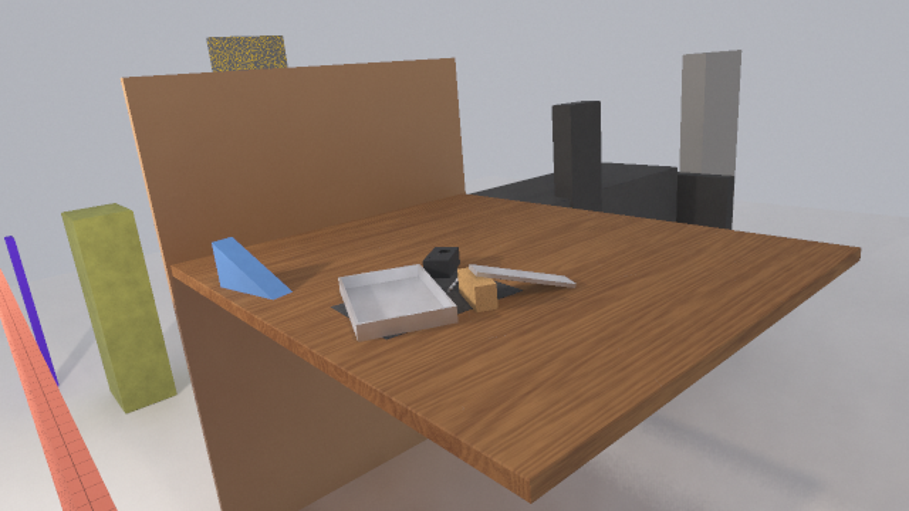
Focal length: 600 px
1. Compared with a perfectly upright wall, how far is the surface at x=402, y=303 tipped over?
90 deg
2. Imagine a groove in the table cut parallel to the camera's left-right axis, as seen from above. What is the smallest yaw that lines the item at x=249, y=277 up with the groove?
36 deg
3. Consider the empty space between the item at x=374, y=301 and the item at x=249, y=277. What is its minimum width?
10 centimeters
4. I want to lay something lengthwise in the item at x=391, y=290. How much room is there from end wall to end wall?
24 centimeters
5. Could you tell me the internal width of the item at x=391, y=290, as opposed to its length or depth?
15 centimeters
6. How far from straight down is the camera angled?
73 deg
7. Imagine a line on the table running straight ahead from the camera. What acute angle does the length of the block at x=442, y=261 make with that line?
15 deg
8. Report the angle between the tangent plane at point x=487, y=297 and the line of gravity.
0 deg
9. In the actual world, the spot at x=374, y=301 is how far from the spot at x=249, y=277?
28 centimeters
